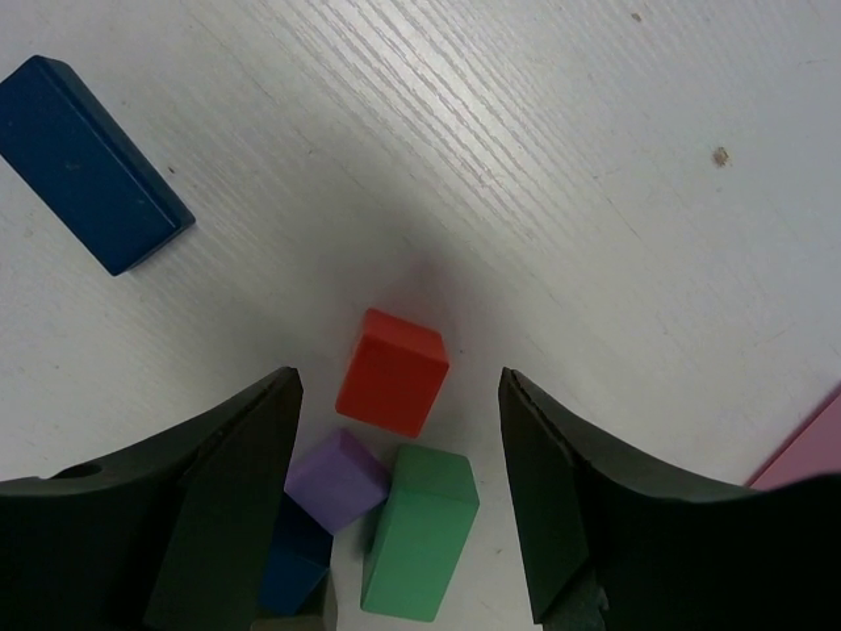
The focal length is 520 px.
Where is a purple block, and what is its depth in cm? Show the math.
Position in the image: (338, 480)
Edge pixels: (307, 514), (368, 452)
Span in the image = √((368 - 307)² + (514 - 452)²) = 87 px
Real span ≈ 3.3 cm
Depth = focal length · real span / span in the image = 520 · 3.3 / 87 = 19.7 cm
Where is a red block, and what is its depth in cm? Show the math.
Position in the image: (392, 372)
Edge pixels: (351, 359), (439, 389)
Span in the image = √((439 - 351)² + (389 - 359)²) = 93 px
Real span ≈ 3.0 cm
Depth = focal length · real span / span in the image = 520 · 3.0 / 93 = 16.8 cm
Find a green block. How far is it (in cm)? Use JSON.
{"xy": [421, 530], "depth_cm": 18.5}
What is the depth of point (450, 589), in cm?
23.3
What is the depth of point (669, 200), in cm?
18.1
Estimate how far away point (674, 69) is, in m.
0.167
